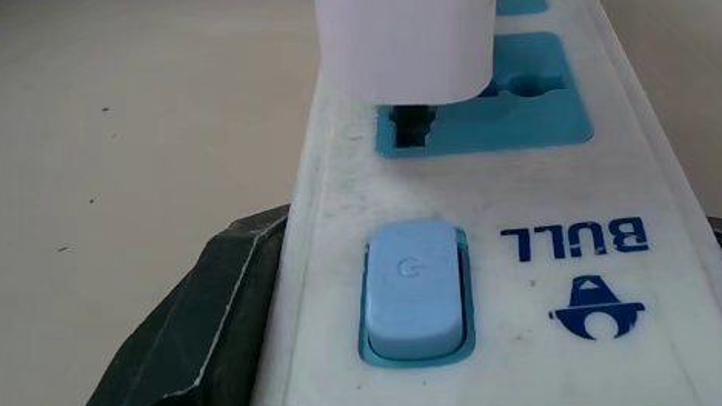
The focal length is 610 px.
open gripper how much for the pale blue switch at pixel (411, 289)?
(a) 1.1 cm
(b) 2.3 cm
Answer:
(a) 1.1 cm
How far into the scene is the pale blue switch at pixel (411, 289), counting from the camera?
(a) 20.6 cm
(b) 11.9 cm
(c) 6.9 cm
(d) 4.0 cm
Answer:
(c) 6.9 cm
